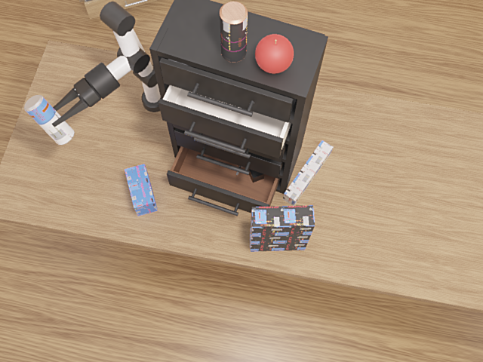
> I need to know: is the point at (293, 281) nearer the camera than the can at (47, 118) is? Answer yes or no.
no
> Does the box at (140, 190) lie beyond 3 m of the camera? Answer yes or no.
no
> Report the point-to-point distance between the box at (140, 190) and the can at (47, 118). No need to be exact.
Roughly 0.3 m in a straight line.
> At what distance from the camera does the point at (41, 151) appear? No need to be exact.
Around 1.7 m.
